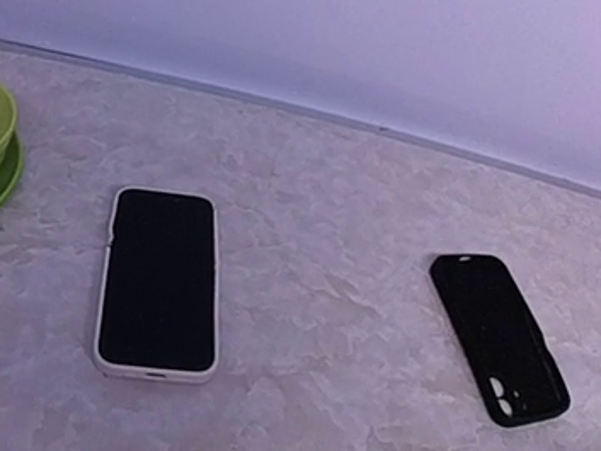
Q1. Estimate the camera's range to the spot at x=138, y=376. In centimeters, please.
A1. Approx. 34.0 centimeters

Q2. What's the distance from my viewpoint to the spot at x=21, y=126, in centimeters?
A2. Approx. 45.1 centimeters

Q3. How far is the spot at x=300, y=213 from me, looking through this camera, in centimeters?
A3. Approx. 48.0 centimeters

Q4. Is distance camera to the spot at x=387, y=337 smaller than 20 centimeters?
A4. No

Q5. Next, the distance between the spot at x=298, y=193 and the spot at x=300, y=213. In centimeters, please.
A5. Approx. 2.3 centimeters

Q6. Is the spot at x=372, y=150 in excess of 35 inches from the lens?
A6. No

